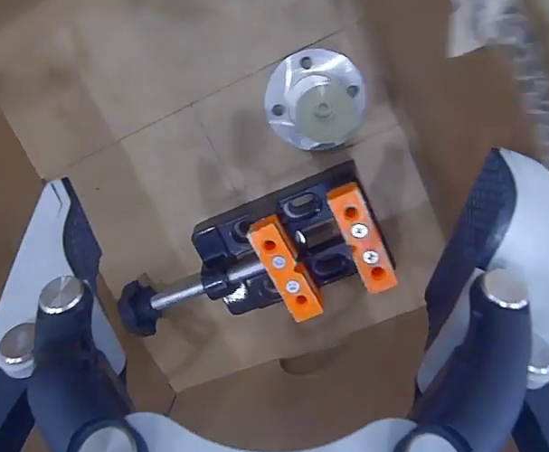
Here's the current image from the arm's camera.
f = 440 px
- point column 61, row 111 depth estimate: 10 inches
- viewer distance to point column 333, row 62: 9 inches
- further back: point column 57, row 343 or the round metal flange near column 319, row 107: the round metal flange near column 319, row 107
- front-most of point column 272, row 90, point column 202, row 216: point column 272, row 90
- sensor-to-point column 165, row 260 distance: 11 inches
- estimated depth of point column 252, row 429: 11 inches
